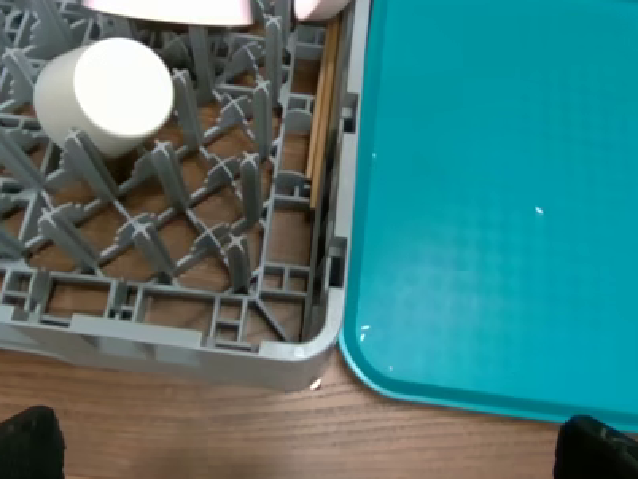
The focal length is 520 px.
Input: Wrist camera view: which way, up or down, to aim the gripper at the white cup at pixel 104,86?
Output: Up
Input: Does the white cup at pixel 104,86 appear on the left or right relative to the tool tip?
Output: Left
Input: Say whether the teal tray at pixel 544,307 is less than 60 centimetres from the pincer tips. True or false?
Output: True
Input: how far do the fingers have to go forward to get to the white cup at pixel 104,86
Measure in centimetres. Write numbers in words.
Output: Twenty-three centimetres
